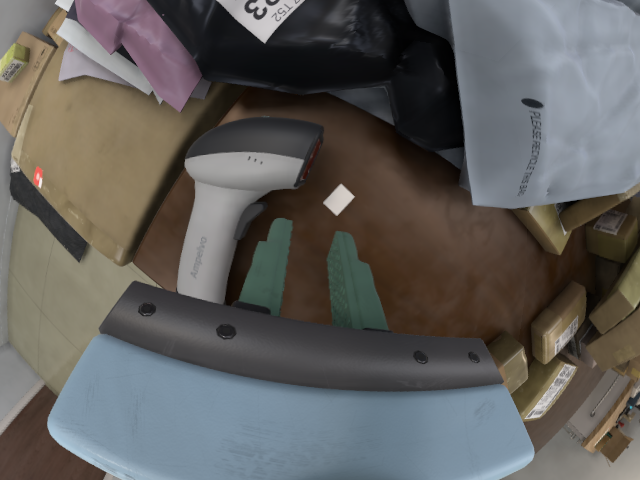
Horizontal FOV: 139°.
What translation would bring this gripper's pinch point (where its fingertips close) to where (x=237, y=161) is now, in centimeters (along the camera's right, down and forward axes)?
(-4.3, -4.6, -0.7)

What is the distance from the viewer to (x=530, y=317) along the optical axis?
28.1cm

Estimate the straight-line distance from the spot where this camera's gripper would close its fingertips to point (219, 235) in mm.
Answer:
69

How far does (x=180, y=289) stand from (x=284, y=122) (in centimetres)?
14.8

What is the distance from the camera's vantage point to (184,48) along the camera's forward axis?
0.128 m

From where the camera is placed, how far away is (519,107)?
0.342 ft

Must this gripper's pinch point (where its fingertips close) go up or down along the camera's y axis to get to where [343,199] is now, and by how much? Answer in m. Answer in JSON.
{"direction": "up", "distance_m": 0.034}

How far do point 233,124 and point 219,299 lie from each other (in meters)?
0.132

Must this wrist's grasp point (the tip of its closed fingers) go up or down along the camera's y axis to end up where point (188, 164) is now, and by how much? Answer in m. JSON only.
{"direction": "up", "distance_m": 0.051}

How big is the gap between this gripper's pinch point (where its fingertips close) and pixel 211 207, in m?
0.074

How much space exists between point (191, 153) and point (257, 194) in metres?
0.054

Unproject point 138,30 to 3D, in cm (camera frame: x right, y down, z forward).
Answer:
(-12.6, -14.5, 11.0)

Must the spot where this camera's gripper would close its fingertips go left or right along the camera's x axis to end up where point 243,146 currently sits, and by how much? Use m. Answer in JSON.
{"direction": "left", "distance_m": 0.039}

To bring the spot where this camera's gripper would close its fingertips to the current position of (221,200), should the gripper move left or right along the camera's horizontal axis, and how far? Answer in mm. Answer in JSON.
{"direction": "left", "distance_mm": 60}

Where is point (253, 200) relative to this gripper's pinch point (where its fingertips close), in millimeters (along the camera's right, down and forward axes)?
(-40, -27, 24)

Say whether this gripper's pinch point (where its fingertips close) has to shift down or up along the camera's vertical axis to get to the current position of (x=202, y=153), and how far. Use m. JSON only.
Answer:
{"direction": "up", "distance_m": 0.054}

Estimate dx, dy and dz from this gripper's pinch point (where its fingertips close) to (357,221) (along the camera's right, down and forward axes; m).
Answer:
(0.038, -0.016, 0.072)

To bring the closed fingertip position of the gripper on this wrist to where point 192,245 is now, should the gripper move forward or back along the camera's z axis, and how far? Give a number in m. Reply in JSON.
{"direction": "forward", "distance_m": 0.025}

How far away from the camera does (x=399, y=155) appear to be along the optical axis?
21.6 centimetres

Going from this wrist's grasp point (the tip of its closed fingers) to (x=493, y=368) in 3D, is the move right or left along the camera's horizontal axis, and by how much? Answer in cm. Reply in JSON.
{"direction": "right", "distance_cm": 5.9}
